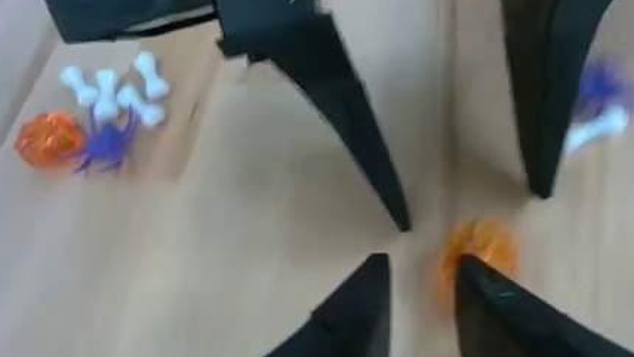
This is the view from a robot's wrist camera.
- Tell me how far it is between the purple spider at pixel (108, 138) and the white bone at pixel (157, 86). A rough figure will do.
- 3 cm
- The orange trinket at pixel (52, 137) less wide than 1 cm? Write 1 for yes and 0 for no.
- 0
